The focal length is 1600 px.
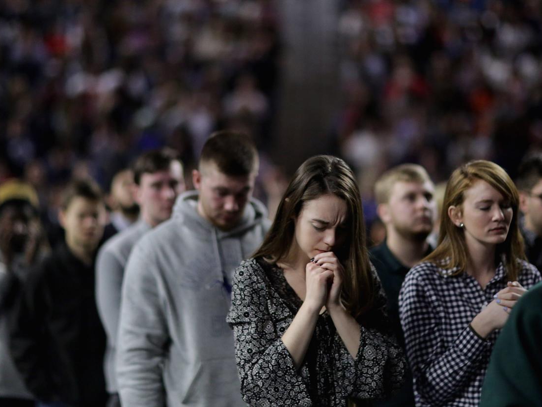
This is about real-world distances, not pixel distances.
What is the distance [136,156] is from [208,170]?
1493 cm

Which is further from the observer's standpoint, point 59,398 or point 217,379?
point 59,398

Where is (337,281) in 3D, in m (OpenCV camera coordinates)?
(0.20, 0.23, 4.78)

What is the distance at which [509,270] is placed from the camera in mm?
5665

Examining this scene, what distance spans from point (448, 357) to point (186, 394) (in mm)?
1274

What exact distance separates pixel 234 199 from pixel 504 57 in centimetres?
1778

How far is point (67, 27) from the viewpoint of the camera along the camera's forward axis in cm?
2854

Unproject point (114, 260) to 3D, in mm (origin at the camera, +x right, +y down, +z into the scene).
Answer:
(-772, 283, 7882)

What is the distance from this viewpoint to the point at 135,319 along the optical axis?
6.34 meters

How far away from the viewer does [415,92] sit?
73.7 feet

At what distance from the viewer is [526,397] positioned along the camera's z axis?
3.78 metres

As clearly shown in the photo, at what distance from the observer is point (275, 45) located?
24469mm

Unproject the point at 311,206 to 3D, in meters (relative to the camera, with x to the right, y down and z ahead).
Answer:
(0.13, 0.01, 5.05)

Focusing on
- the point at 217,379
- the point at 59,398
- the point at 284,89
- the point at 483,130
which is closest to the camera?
the point at 217,379

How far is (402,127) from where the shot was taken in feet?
71.7

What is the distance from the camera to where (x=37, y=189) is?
70.2 ft

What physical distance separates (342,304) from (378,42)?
1944 centimetres

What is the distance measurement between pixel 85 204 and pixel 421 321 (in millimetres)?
4095

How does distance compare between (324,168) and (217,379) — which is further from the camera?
(217,379)

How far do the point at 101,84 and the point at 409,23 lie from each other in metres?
4.91

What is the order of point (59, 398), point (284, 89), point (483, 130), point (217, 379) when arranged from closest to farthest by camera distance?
point (217, 379)
point (59, 398)
point (483, 130)
point (284, 89)

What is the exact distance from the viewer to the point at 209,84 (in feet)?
76.6

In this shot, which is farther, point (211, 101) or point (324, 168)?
point (211, 101)
